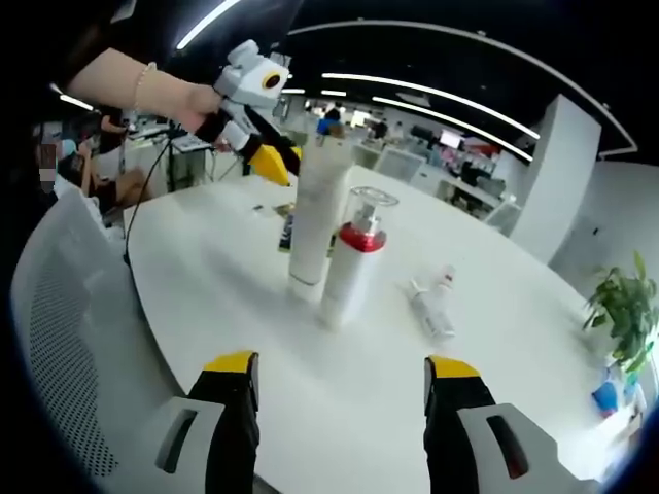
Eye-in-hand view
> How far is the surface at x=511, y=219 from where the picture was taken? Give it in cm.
158.0 cm
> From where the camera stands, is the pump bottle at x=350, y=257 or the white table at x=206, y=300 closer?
the pump bottle
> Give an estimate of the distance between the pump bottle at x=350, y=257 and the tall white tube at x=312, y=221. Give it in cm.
6.2 cm
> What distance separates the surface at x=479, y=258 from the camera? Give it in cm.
54.4 cm
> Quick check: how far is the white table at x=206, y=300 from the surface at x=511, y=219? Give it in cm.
225.6 cm
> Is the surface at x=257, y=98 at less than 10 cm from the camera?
no
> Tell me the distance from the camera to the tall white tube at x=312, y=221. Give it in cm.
22.7 cm
